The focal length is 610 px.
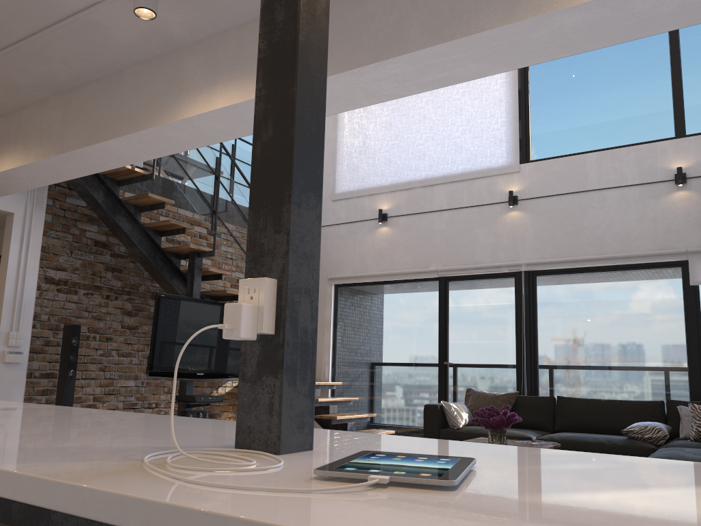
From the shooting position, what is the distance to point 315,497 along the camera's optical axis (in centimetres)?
67

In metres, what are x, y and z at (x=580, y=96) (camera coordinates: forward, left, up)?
(6.85, -2.60, 1.98)

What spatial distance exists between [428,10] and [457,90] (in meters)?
5.24

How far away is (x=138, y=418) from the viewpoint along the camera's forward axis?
167 cm

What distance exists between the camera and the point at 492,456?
1067 millimetres

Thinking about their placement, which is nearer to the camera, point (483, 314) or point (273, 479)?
point (273, 479)

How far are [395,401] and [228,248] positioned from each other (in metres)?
2.88

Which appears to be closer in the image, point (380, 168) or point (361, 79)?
point (361, 79)

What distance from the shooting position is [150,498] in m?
0.64

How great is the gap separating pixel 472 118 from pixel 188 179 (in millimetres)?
3611

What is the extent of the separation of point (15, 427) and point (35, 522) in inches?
26.7

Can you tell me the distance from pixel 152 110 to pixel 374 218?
471cm

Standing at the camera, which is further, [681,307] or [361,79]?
[681,307]

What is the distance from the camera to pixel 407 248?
25.2 ft

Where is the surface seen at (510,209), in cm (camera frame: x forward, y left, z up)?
(702, -185, 73)

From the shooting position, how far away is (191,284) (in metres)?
5.99

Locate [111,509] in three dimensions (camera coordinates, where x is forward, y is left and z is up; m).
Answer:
(0.67, 0.26, -0.26)

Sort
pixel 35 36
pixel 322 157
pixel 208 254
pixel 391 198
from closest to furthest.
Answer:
pixel 322 157 < pixel 35 36 < pixel 208 254 < pixel 391 198

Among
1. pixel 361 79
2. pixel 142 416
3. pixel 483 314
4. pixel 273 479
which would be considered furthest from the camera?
pixel 483 314

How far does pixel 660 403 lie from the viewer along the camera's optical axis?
18.0ft

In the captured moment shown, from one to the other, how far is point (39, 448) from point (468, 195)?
673cm

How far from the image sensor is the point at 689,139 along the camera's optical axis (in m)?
6.12

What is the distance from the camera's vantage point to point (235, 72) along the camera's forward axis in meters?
3.21
